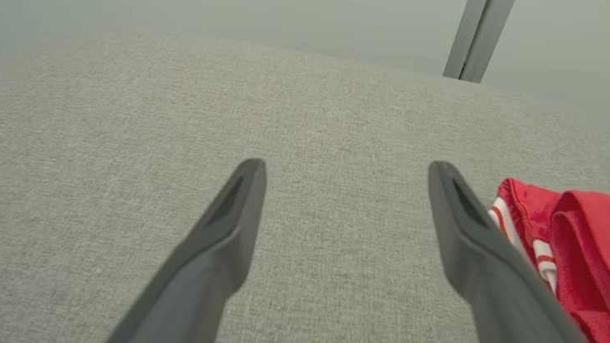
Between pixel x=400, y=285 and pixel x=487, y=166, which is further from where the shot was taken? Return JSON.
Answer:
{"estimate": "pixel x=487, y=166"}
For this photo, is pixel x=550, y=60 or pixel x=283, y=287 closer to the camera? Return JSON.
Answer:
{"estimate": "pixel x=283, y=287"}
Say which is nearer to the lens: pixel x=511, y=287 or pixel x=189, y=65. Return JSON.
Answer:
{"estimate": "pixel x=511, y=287"}
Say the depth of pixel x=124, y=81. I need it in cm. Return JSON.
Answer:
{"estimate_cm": 34.3}
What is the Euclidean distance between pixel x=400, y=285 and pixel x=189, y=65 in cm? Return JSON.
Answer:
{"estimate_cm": 27.9}
